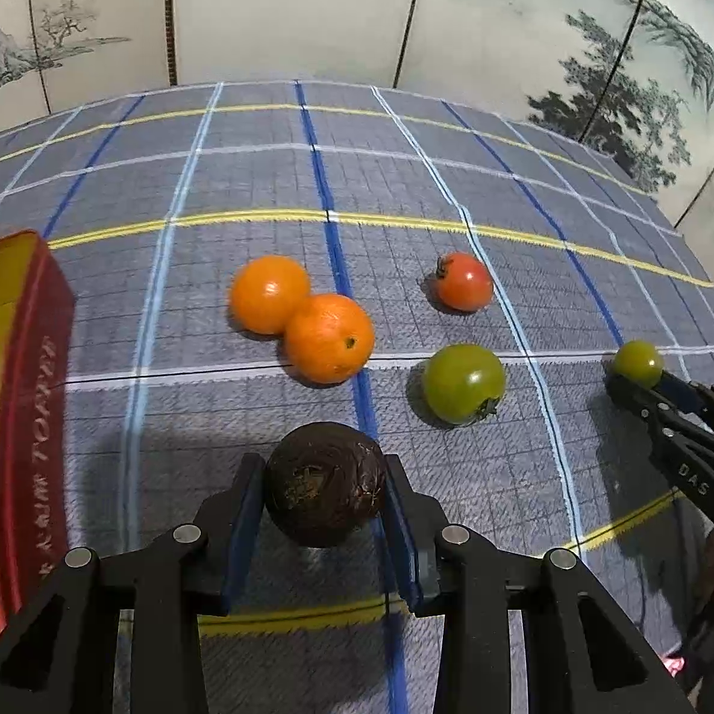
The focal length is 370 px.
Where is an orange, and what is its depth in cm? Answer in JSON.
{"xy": [329, 338], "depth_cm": 14.5}
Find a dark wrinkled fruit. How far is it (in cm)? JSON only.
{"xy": [325, 471], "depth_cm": 10.2}
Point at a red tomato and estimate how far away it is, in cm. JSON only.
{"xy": [463, 281], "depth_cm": 17.9}
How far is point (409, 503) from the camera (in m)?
0.09
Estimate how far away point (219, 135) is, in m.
0.28
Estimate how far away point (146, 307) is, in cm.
18.0
